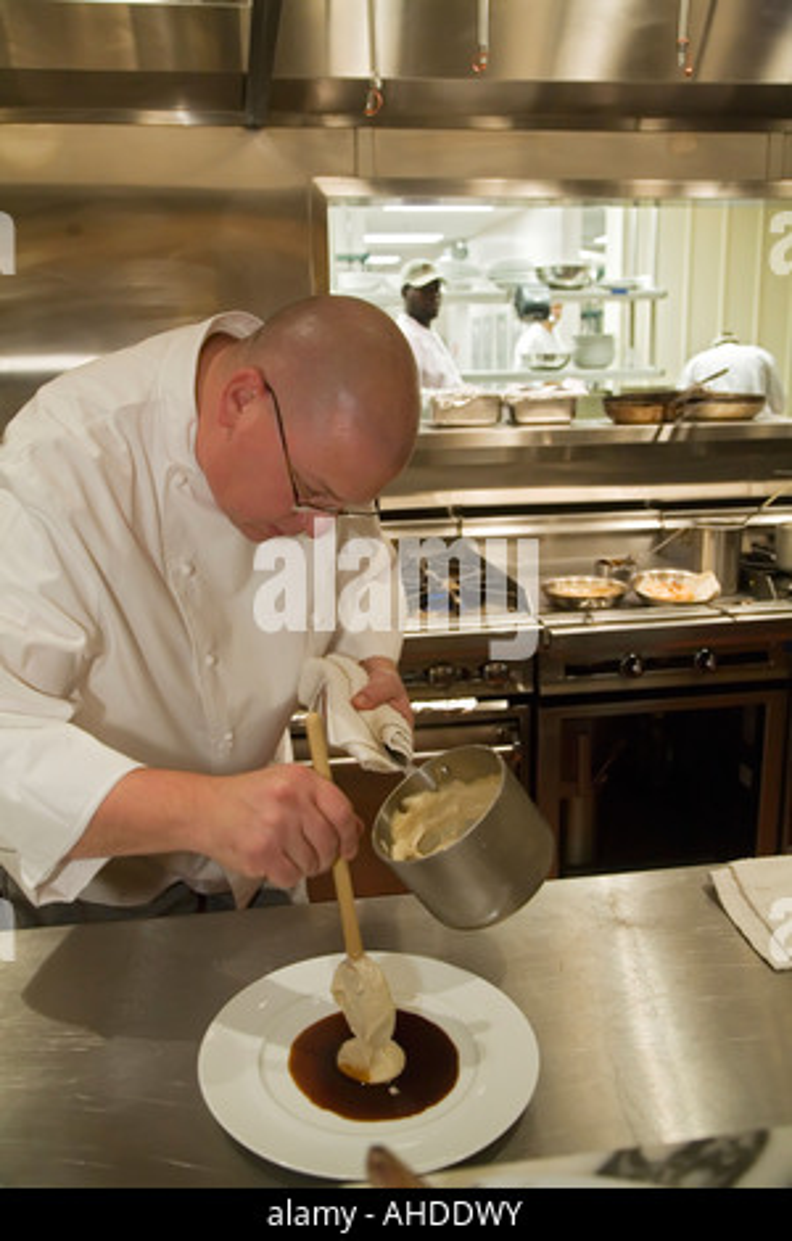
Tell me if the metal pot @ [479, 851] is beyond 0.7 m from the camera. yes
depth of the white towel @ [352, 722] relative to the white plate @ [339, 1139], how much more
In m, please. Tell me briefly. The white towel @ [352, 722] is farther by 0.31 m.
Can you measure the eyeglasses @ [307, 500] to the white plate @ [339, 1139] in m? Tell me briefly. ~0.59 m
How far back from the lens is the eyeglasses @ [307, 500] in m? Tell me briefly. 1.43 m or so.
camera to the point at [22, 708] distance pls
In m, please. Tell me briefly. 1.28 m.
